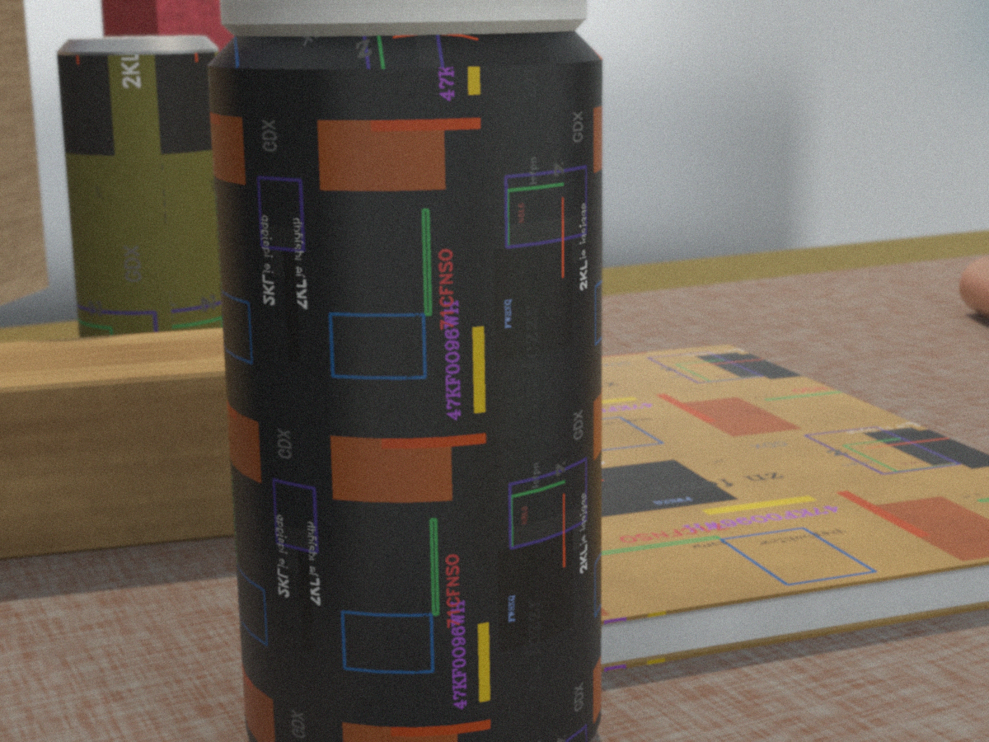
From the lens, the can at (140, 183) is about 48.9 centimetres away.
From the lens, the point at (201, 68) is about 49.3 centimetres away.
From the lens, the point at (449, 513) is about 25.3 centimetres away.
